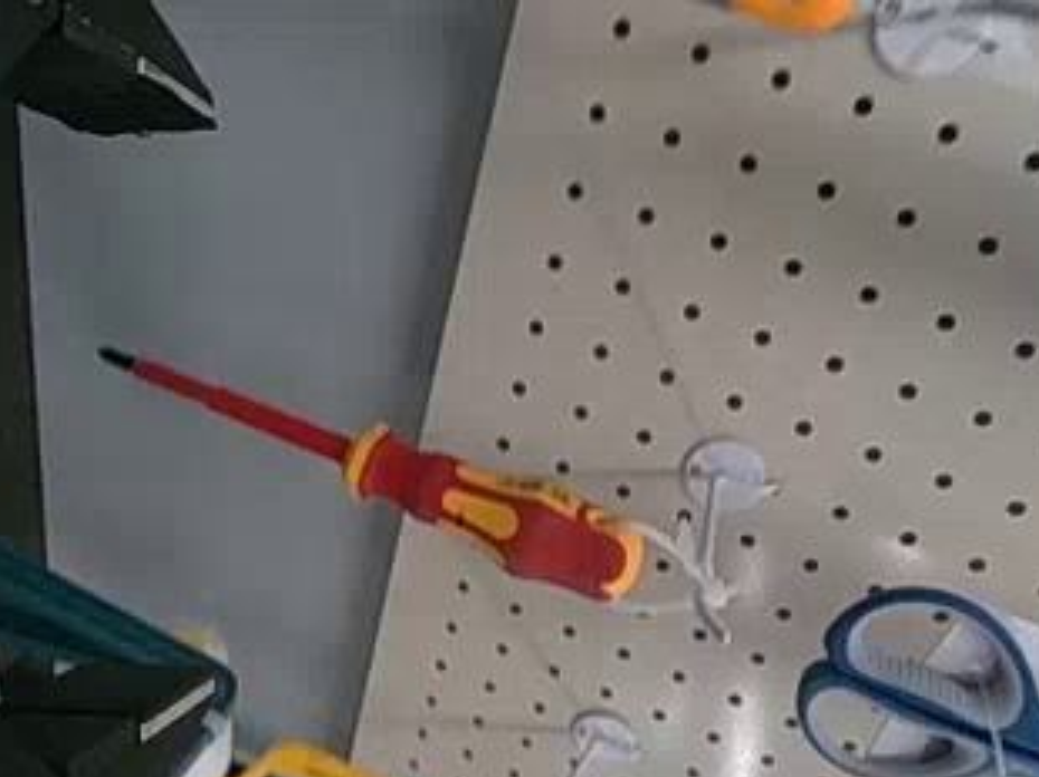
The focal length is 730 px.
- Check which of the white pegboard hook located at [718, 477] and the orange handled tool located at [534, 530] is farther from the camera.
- The white pegboard hook.
